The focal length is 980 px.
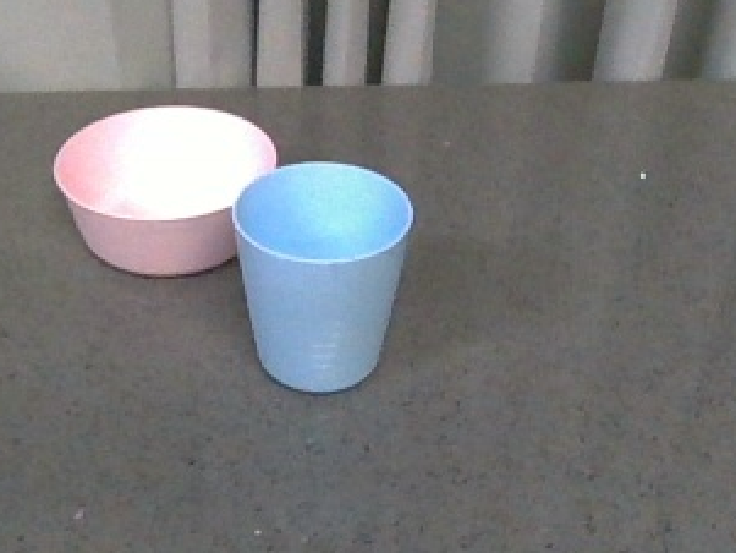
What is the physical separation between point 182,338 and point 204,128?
151 millimetres

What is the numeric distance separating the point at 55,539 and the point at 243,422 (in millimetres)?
94

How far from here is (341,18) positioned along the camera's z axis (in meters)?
0.671

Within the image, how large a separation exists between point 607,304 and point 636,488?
0.124 metres

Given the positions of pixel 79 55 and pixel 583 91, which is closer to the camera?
pixel 79 55

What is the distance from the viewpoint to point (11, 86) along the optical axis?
0.686 metres

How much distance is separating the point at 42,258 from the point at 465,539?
0.273m

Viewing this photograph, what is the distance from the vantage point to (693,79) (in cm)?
74.8

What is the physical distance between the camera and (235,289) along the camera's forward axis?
500 mm

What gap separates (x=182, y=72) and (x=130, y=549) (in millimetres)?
409

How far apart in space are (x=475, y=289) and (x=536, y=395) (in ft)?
0.262

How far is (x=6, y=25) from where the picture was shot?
25.74 inches

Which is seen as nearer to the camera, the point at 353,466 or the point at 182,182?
the point at 353,466

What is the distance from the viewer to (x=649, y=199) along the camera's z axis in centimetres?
59.5

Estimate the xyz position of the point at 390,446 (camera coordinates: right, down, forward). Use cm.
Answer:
(0.8, 7.1, 41.7)

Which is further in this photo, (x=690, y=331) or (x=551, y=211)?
(x=551, y=211)

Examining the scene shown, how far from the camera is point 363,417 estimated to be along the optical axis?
431mm

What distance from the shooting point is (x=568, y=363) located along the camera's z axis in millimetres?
469

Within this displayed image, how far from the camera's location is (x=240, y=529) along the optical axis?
1.236 feet

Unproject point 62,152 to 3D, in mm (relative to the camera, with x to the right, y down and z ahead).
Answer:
(-166, -67, 514)

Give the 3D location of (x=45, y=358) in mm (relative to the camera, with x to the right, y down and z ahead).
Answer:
(-152, 39, 449)

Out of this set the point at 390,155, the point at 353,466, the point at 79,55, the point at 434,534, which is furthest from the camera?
the point at 79,55

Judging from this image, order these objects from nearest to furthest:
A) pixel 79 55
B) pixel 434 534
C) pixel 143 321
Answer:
1. pixel 434 534
2. pixel 143 321
3. pixel 79 55
